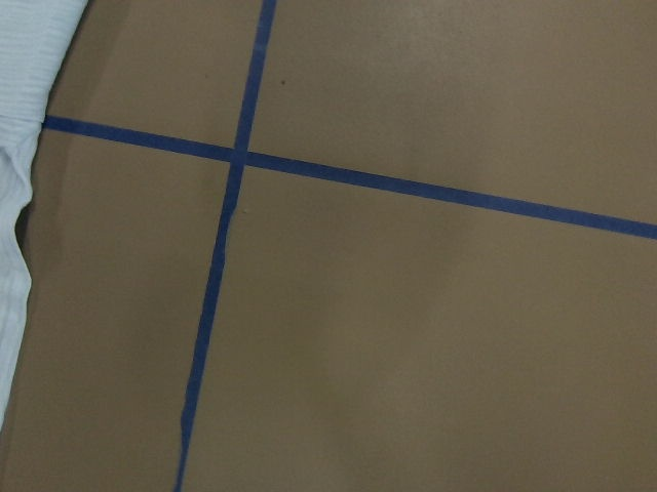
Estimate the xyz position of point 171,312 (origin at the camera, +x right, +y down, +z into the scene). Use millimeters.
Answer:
(-111, 48, 334)

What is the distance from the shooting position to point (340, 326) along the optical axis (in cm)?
33.4

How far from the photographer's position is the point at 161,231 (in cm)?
33.3

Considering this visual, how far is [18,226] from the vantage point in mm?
334

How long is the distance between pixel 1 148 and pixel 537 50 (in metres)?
0.378

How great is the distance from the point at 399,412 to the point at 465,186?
0.166 m

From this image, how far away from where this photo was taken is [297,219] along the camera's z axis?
13.11 inches

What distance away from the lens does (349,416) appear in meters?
0.335

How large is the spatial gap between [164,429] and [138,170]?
184mm

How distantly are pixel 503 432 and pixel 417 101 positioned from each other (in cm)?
24.0

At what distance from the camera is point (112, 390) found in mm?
335

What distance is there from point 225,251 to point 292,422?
0.425 feet

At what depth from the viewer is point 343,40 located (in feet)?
1.087

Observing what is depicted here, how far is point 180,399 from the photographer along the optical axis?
0.335 metres

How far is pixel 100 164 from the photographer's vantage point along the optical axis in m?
0.333

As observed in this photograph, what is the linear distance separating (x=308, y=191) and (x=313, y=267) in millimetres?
53

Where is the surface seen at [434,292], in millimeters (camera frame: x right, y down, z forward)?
(74, 34, 333)

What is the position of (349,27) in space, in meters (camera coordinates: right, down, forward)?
(0.014, -0.152, 0.331)
